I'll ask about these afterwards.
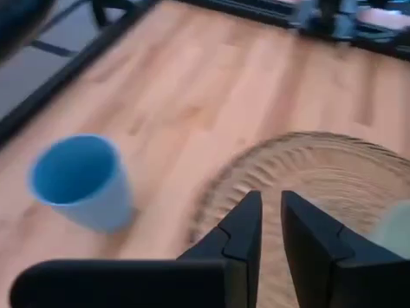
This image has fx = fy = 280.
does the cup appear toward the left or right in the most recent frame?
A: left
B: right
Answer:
A: left
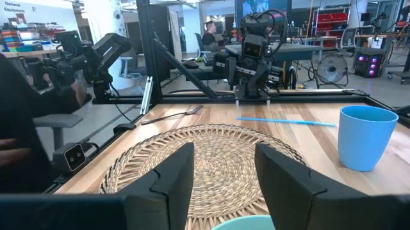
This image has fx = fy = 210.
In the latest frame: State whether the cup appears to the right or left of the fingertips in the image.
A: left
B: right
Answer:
B: right
